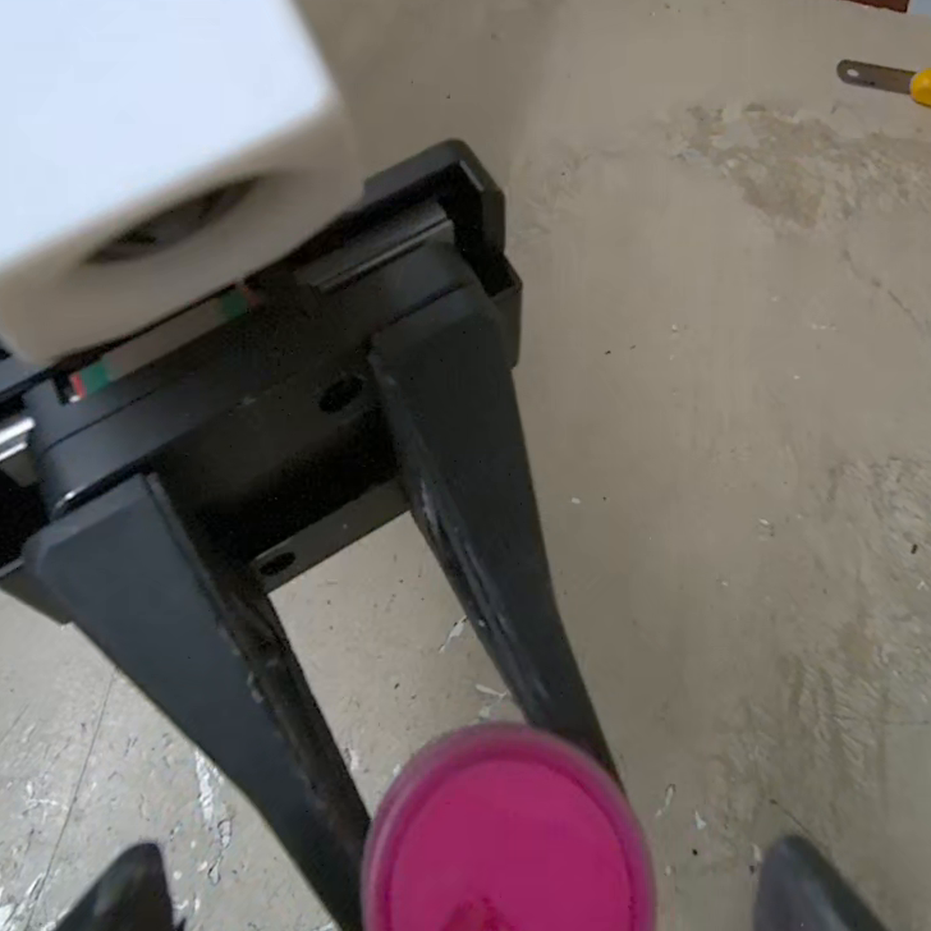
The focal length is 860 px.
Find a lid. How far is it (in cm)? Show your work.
Pixel: (504, 856)
Opposite edges: (365, 900), (652, 900)
Size in pixels = 652 - 365 = 287 px
Physical size ~ 3.2 cm
Distance = focal length * physical size / size in pixels = 860 * 3.2 / 287 = 9.6 cm
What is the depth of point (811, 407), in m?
0.38
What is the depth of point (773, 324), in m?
0.40
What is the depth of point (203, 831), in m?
0.28
